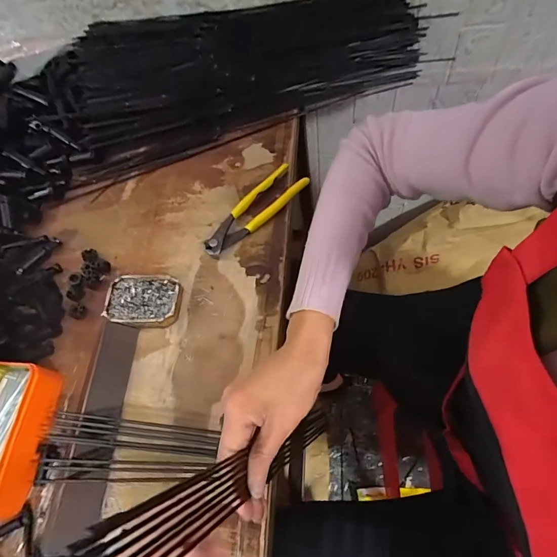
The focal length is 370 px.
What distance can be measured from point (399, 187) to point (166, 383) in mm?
325

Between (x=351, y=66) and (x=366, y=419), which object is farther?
(x=366, y=419)

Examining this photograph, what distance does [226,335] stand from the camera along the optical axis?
427 millimetres

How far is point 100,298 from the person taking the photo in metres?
0.47

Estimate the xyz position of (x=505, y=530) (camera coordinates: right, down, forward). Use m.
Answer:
(0.244, 0.272, 0.399)

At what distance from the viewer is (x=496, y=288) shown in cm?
28.1

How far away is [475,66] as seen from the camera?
0.66 meters

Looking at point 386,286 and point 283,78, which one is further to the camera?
point 386,286

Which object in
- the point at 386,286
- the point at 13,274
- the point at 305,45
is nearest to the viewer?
the point at 13,274

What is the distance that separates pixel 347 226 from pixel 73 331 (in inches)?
13.79

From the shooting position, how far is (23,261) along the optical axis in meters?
0.49

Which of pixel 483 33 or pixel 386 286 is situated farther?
pixel 386 286

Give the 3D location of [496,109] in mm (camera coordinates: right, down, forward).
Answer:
(166, -128, 280)

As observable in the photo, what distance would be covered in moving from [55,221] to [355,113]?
580 mm

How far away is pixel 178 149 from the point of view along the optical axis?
0.56m

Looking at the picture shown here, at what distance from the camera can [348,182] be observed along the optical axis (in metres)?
0.38

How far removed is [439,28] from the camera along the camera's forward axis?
594mm

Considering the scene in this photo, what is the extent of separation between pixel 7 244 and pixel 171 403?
1.057ft

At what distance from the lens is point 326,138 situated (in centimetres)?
80.8

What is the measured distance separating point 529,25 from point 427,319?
1.646 ft

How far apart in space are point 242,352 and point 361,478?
2.485 feet

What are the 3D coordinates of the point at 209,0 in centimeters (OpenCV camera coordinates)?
(-10.7, -43.2, 57.4)

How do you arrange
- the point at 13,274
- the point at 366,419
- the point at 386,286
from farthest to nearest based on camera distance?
the point at 366,419 → the point at 386,286 → the point at 13,274
